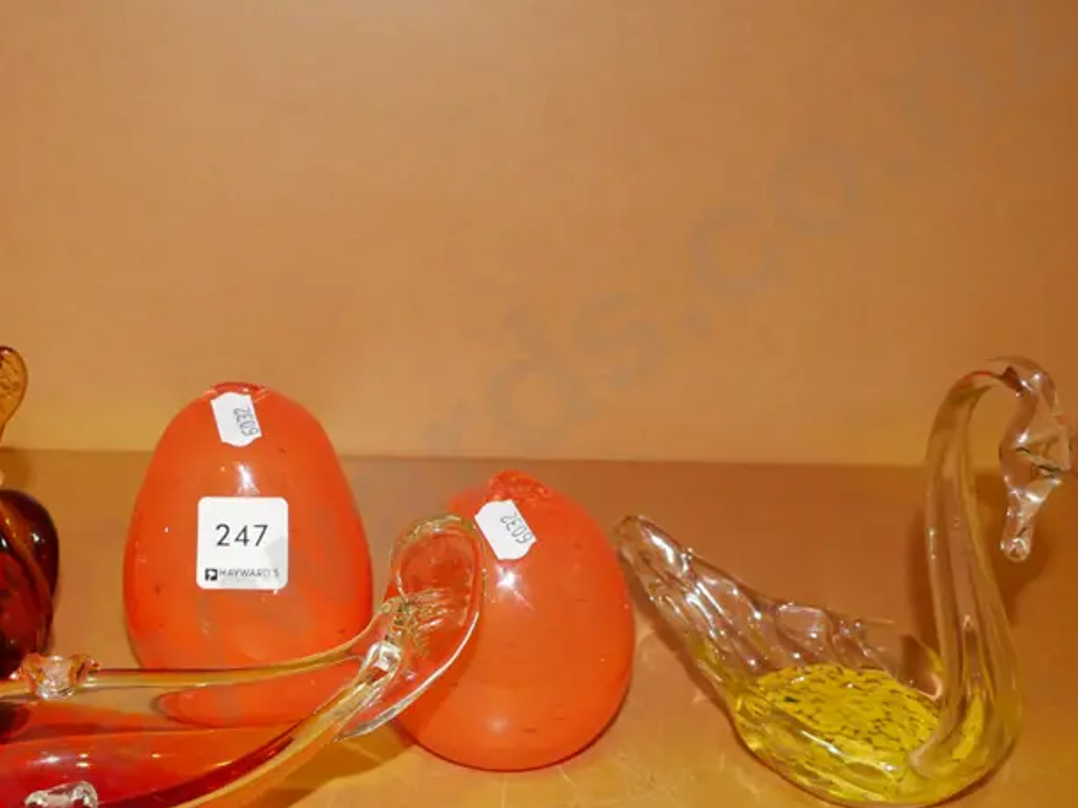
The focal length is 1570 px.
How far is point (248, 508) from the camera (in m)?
0.606
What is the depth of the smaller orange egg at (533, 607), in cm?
62.5
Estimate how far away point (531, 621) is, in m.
0.578
